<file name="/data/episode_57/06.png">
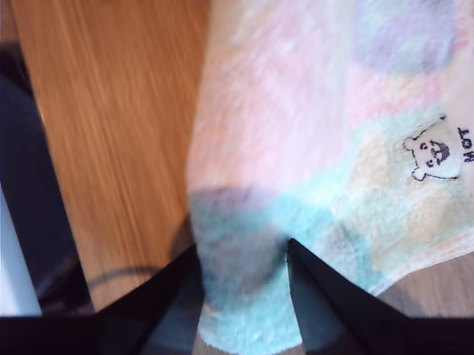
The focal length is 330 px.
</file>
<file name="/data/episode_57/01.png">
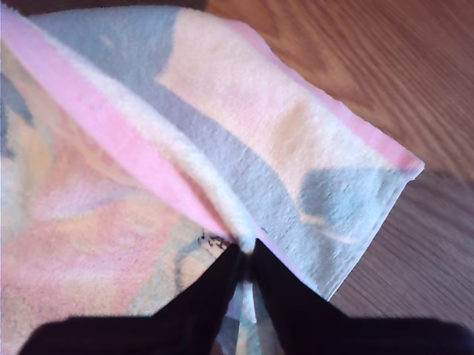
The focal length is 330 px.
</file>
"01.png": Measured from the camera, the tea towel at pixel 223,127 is 19.2 cm away.
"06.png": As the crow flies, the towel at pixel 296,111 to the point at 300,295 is 7.7 cm.
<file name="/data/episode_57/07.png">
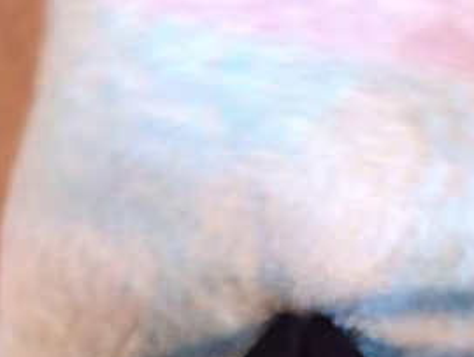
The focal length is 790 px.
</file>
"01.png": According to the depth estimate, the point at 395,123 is 19.5 cm from the camera.
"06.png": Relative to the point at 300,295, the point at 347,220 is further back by 4.6 cm.
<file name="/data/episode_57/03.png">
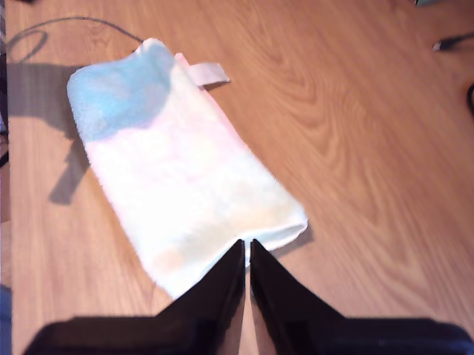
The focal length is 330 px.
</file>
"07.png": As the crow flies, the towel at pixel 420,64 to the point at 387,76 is 0.5 cm.
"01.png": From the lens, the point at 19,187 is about 18.7 cm away.
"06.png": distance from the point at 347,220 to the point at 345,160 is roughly 2.8 cm
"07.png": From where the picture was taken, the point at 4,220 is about 15.7 cm away.
